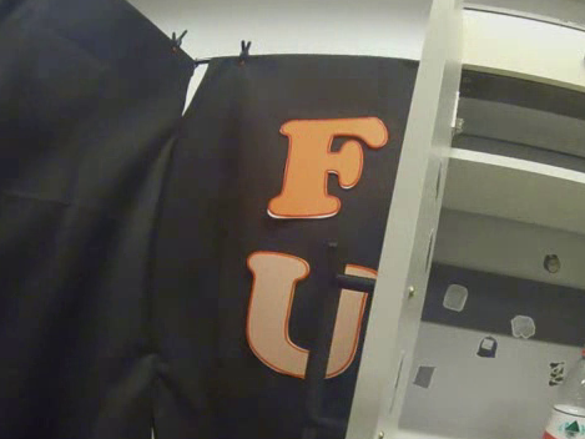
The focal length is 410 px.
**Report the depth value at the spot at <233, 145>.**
1.156 metres

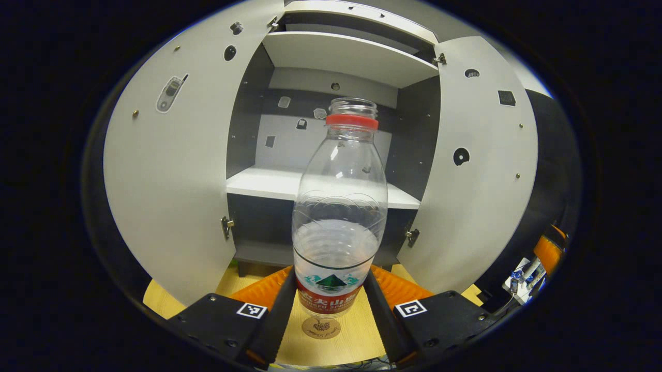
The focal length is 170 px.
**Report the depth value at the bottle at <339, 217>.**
0.086 metres

